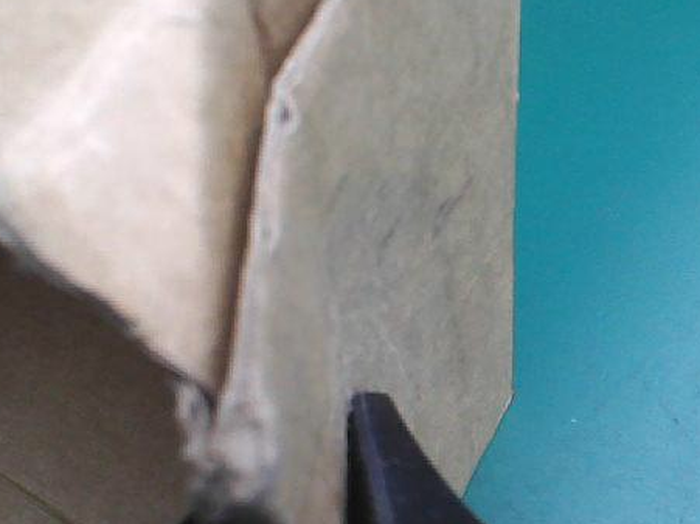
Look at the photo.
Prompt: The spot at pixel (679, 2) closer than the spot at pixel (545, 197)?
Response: No.

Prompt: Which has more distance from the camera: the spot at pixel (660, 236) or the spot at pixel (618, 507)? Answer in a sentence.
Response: Of the spot at pixel (618, 507) and the spot at pixel (660, 236), the camera is farther from the spot at pixel (660, 236).

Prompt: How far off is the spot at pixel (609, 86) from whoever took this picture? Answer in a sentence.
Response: The camera is separated from the spot at pixel (609, 86) by 303 mm.

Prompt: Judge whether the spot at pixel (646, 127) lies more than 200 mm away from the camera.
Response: Yes.

